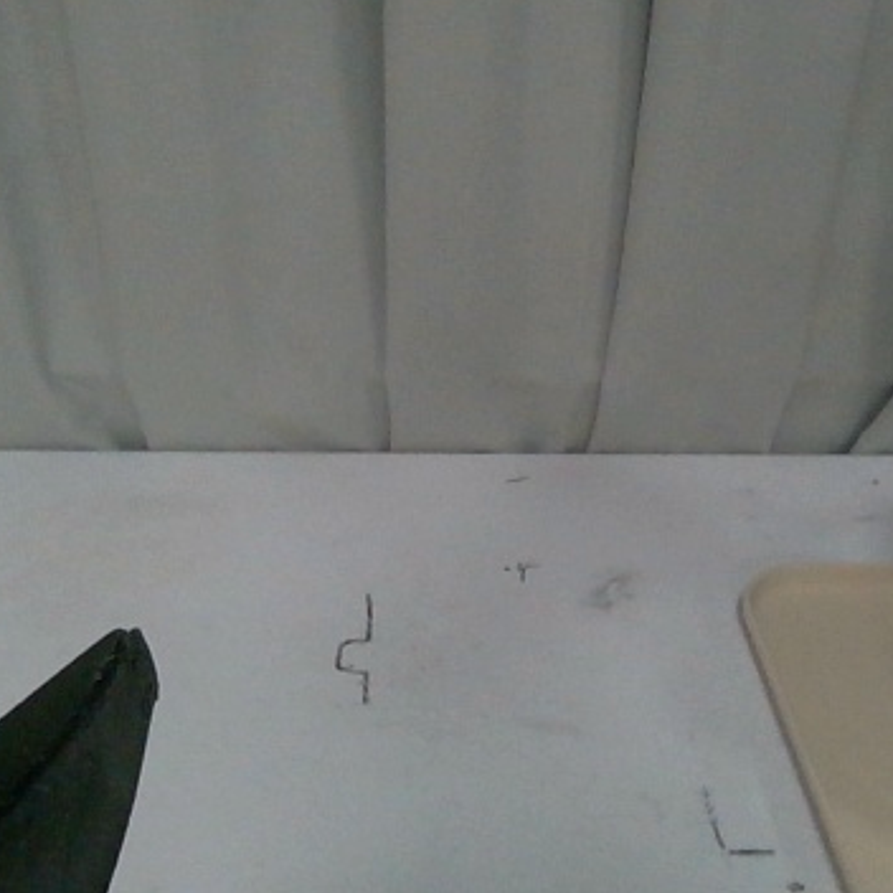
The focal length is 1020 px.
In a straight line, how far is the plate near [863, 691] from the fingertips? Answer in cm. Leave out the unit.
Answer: 39.3
